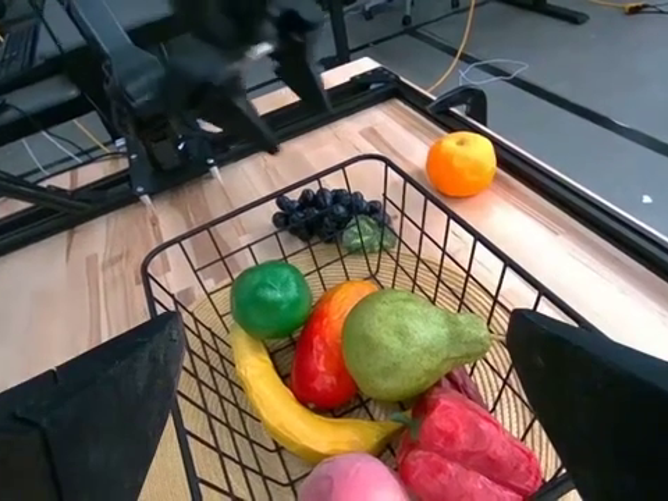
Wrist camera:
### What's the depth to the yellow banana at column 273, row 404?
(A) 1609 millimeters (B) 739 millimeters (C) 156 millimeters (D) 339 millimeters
(D) 339 millimeters

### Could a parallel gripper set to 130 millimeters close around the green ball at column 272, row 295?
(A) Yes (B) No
(A) Yes

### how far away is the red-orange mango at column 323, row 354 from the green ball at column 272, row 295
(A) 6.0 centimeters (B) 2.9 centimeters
(A) 6.0 centimeters

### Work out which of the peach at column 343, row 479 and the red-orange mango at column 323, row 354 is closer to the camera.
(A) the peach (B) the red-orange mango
(A) the peach

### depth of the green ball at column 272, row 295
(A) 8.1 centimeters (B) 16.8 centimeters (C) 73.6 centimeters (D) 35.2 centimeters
(D) 35.2 centimeters

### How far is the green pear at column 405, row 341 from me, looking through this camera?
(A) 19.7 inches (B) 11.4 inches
(B) 11.4 inches

